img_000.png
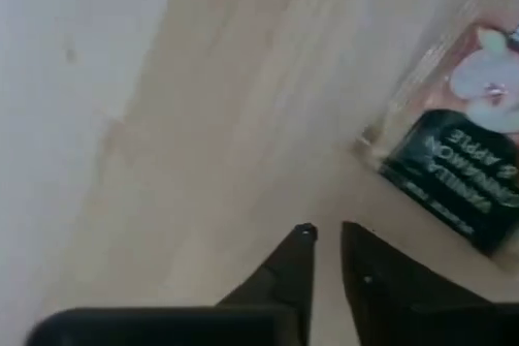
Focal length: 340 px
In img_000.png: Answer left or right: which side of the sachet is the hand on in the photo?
left
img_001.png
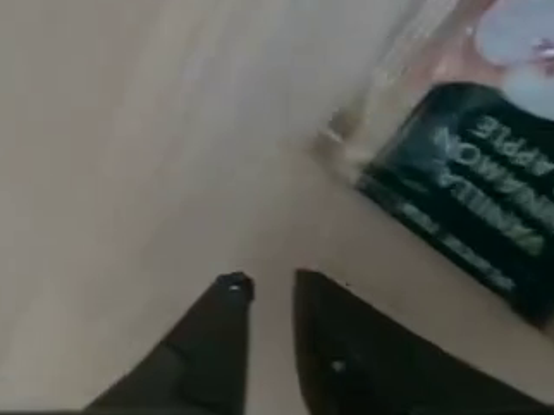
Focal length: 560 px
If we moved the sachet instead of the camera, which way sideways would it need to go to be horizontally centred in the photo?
left
